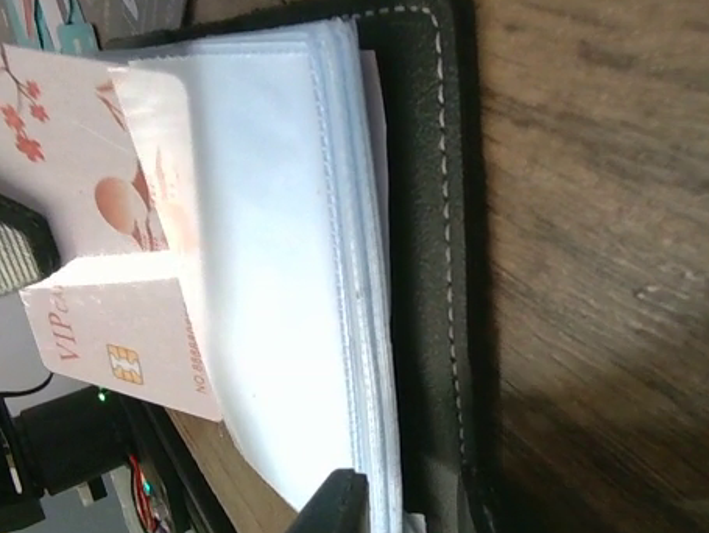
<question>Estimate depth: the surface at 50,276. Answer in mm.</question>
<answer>Around 145 mm.</answer>
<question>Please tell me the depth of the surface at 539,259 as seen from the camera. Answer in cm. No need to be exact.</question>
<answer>It's about 7 cm away.</answer>
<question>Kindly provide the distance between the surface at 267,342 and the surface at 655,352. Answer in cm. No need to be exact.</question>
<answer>I get 8 cm.</answer>
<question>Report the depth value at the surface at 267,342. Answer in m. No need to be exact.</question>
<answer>Close to 0.12 m.</answer>
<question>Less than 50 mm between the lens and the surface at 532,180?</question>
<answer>No</answer>
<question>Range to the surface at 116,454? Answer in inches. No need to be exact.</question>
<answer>Depth: 17 in.</answer>
